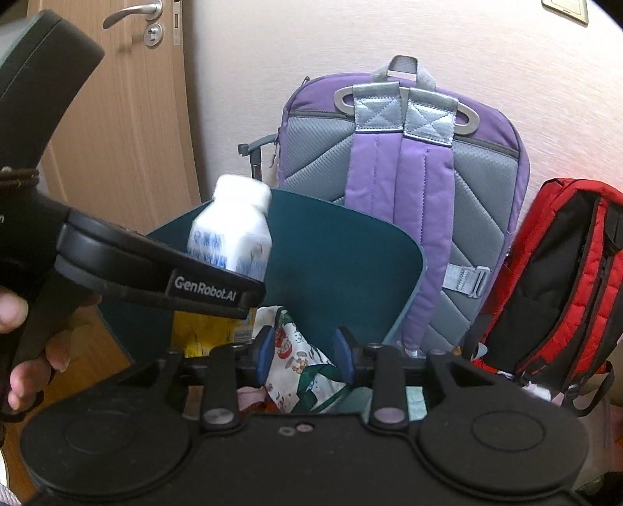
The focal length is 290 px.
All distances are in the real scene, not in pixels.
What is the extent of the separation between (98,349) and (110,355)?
0.082 meters

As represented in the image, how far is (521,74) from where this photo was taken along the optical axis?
0.873 ft

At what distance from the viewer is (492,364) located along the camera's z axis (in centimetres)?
38.8

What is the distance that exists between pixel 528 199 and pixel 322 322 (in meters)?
0.381

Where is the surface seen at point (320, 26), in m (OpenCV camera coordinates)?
(0.023, -0.408, 0.374)

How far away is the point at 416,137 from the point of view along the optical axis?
0.815 feet

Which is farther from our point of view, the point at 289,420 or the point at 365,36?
the point at 365,36

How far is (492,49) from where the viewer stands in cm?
26.8

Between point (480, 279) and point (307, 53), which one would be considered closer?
point (480, 279)

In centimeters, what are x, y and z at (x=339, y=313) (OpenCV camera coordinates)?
(3.8, 5.9, 33.8)

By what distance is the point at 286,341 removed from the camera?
0.345 metres

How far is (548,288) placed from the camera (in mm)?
317

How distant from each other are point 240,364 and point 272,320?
278mm

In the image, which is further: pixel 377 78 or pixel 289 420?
pixel 377 78

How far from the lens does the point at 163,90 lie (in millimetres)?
477

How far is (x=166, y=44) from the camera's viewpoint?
0.409m

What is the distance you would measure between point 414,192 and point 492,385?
0.238 metres

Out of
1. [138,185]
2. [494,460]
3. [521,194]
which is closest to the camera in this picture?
[494,460]

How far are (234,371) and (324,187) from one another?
0.291 metres

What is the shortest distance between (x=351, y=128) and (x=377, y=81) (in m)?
0.061

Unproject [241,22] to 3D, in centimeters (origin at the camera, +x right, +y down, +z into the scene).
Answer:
(-13.3, -48.6, 42.1)

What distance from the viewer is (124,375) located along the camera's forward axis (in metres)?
0.069

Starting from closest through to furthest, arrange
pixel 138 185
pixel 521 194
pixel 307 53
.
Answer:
1. pixel 521 194
2. pixel 307 53
3. pixel 138 185
